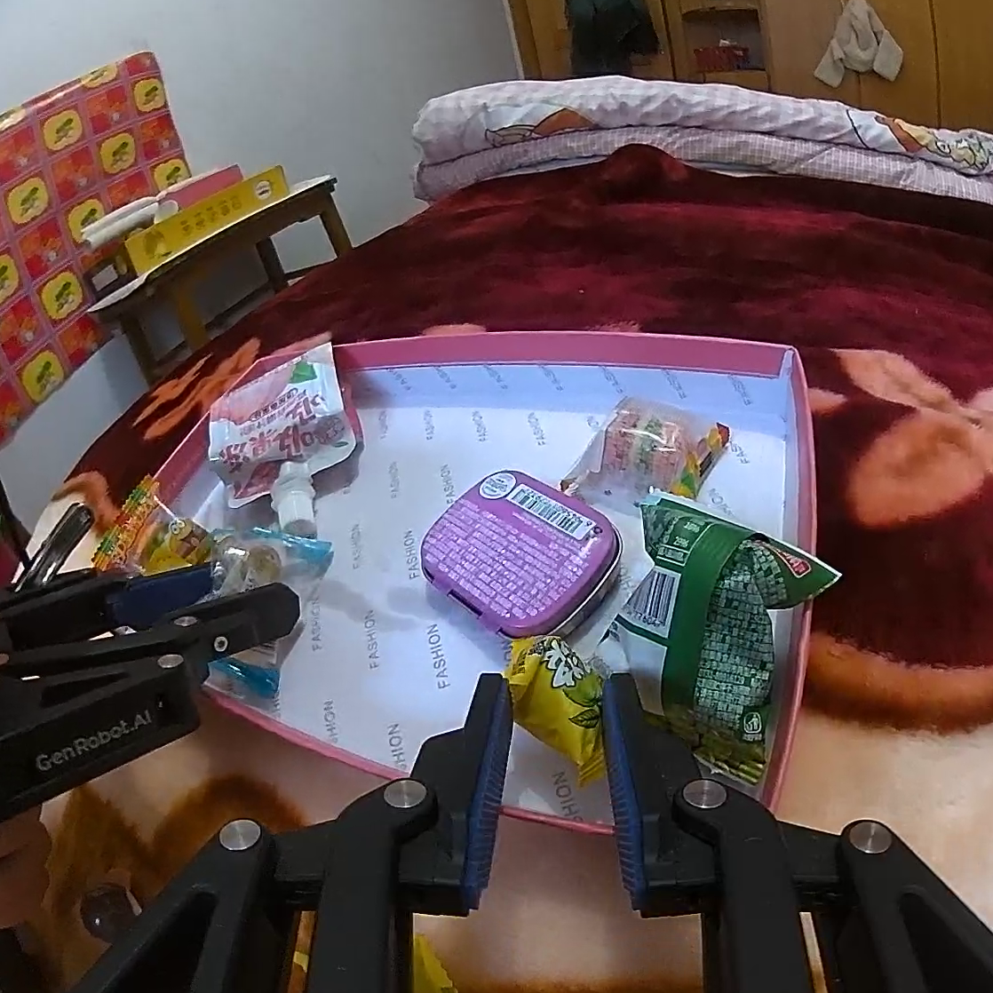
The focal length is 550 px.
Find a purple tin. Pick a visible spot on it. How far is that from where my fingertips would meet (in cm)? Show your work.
Where the fingertips would meet: at (568, 701), depth ≈ 12.9 cm
Purple tin: at (518, 565), depth ≈ 15.9 cm
Forward = object depth - fingertip depth = 15.9 - 12.9 = 3.0 cm
Right of the fingertips ≈ -1.4 cm
Down from the fingertips ≈ -3.2 cm
Total distance = √(forward² + right² + down²) = √(3.0² + (-1.4)² + (-3.2)²) = 4.6 cm
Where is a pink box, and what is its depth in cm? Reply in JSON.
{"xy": [794, 663], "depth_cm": 11.4}
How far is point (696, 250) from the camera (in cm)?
38.2
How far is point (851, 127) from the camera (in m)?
0.604
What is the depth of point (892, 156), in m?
0.605
